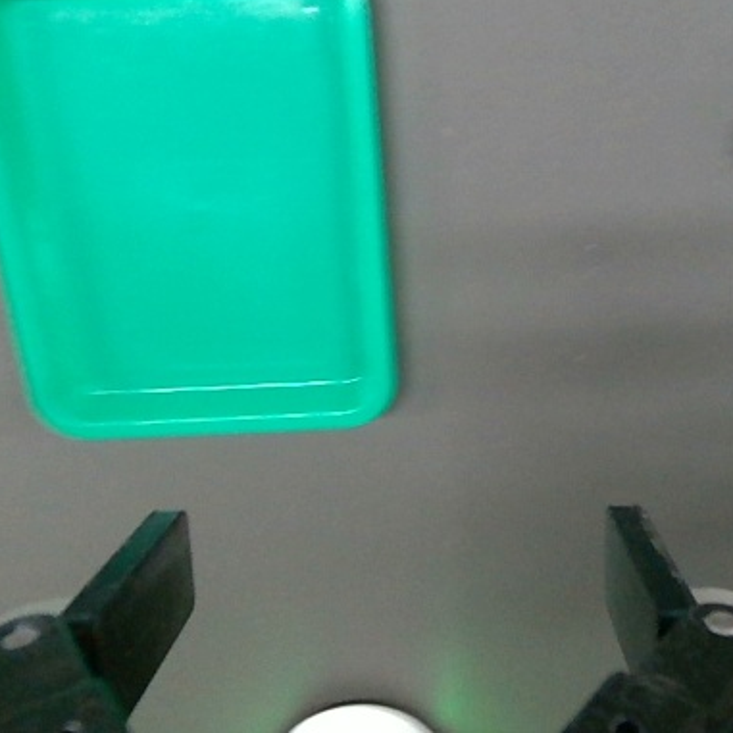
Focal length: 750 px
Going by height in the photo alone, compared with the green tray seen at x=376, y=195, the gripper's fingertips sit lower.
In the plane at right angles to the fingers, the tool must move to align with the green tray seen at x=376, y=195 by 0.038 m left and 0.089 m up.
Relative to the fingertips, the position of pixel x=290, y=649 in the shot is lower.
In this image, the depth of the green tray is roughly 0.497 m.
